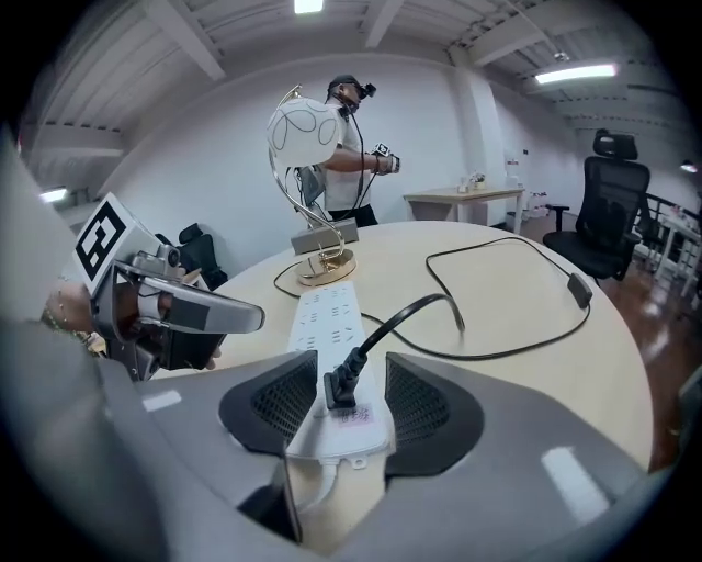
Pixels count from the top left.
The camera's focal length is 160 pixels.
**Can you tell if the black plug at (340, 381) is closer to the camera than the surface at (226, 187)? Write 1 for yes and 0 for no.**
1

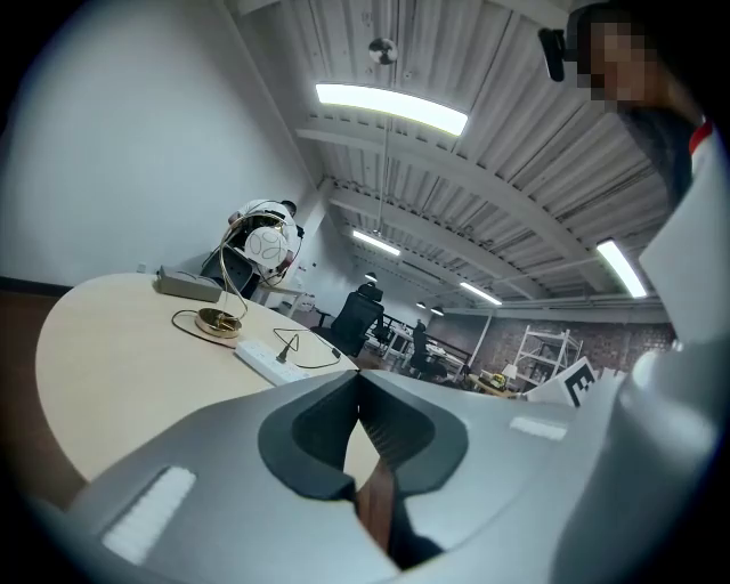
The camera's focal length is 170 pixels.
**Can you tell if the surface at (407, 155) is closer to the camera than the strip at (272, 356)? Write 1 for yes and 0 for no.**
0

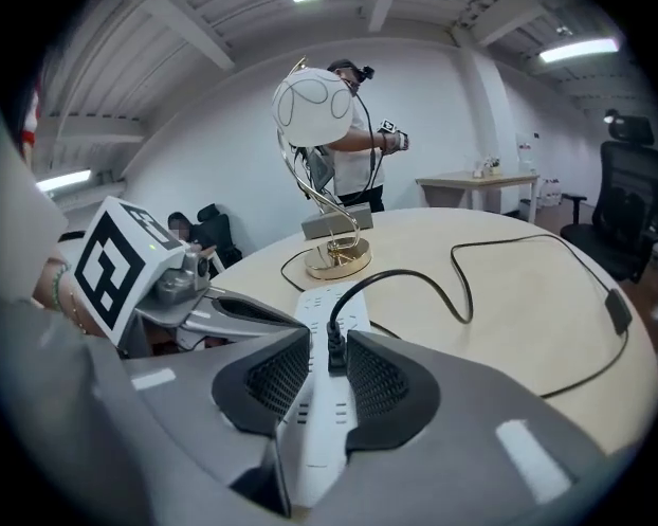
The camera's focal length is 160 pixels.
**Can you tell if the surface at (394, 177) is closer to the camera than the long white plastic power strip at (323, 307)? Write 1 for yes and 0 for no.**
0

